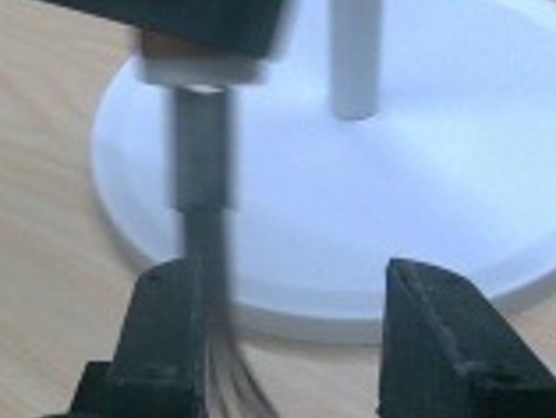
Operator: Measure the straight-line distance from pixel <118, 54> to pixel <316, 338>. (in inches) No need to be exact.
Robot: 7
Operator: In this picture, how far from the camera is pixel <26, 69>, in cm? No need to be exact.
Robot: 37
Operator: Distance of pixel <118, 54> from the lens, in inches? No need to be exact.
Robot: 14
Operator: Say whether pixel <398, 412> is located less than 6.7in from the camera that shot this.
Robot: Yes
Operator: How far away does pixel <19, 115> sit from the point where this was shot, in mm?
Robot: 341
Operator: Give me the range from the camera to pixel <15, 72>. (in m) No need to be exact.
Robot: 0.37
